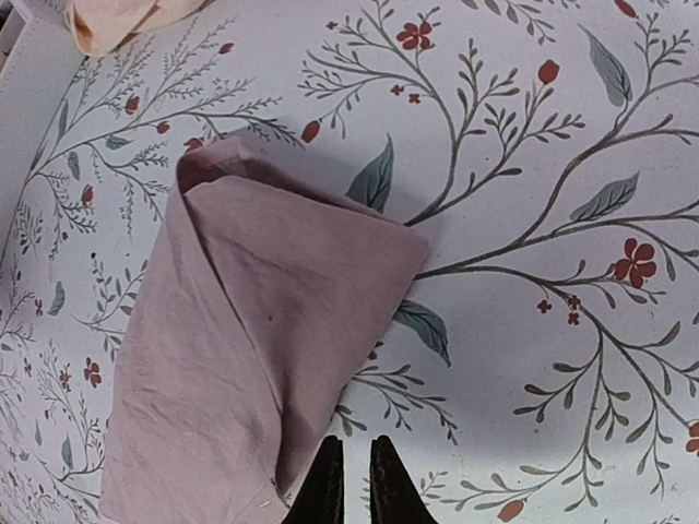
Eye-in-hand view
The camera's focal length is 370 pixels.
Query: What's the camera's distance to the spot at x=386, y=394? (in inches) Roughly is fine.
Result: Around 5 in.
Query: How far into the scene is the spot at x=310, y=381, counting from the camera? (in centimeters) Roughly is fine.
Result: Around 12 cm.
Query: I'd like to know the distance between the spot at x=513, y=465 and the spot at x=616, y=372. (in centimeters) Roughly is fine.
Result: Around 5 cm.
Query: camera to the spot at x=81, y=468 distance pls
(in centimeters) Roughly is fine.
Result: Around 17 cm.
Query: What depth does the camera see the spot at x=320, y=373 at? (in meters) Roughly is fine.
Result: Around 0.12 m.
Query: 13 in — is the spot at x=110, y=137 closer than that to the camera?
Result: Yes.
